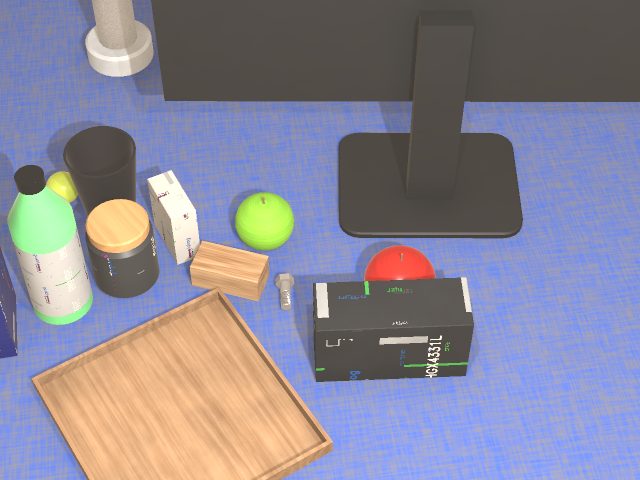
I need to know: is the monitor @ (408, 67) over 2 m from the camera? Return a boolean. False
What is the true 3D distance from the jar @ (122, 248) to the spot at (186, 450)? Straight line: 0.23 m.
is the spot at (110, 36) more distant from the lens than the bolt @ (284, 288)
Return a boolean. True
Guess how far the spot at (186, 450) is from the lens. About 1.25 m from the camera.
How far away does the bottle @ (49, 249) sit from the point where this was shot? Depth: 1.26 m.
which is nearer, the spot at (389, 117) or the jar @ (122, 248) It's the jar @ (122, 248).
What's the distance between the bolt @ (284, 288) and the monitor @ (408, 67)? Around 0.28 m, point to point.
